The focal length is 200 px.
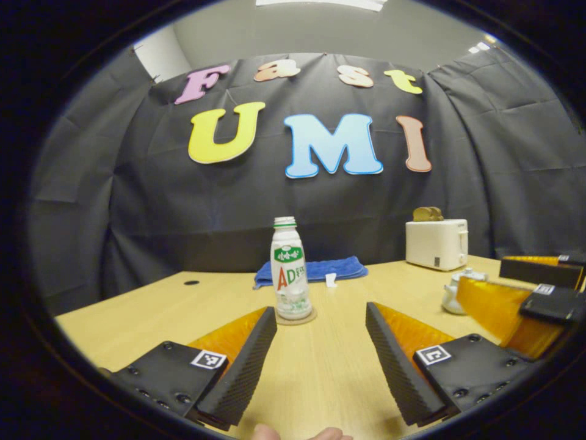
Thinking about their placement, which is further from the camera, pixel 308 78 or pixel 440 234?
pixel 308 78

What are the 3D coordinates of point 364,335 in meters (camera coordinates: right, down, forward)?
(0.112, 0.215, 0.252)

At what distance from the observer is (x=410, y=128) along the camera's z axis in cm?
68.4

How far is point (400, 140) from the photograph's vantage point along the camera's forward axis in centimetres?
68.0

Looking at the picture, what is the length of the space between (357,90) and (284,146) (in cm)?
51.5

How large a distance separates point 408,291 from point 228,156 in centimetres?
78.8

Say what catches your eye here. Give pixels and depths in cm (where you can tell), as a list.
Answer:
- white water bottle (290,275)
- round coaster (300,321): 33.0 cm
- teapot (453,294)

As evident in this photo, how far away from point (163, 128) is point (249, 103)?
1.585 ft

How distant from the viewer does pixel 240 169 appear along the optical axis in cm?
71.7

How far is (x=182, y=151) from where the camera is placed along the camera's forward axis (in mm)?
731

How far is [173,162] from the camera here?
73.0cm

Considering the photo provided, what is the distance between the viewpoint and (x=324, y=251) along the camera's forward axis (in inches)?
27.53

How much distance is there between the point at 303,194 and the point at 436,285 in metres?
0.544

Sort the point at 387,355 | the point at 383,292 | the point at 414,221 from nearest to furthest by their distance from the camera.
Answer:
1. the point at 387,355
2. the point at 383,292
3. the point at 414,221

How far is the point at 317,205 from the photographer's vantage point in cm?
69.7

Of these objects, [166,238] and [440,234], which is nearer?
[440,234]

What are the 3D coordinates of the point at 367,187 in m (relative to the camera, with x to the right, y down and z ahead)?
(0.278, -0.138, 0.684)

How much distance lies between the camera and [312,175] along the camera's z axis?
0.690 metres
